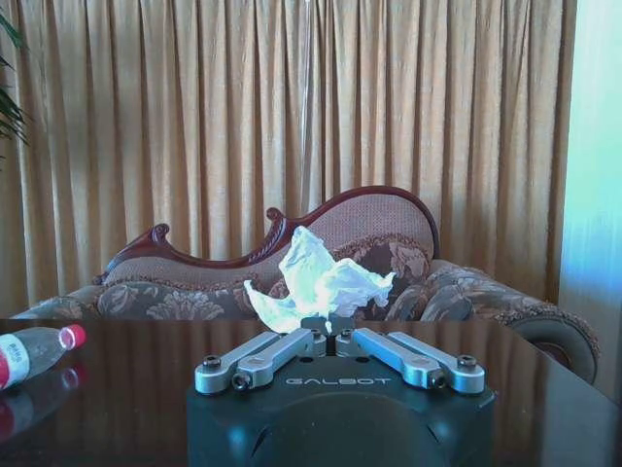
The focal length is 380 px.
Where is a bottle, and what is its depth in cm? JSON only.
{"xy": [29, 350], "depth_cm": 46.7}
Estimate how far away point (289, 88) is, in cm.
232.6
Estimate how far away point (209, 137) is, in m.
2.35
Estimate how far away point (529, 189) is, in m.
2.43
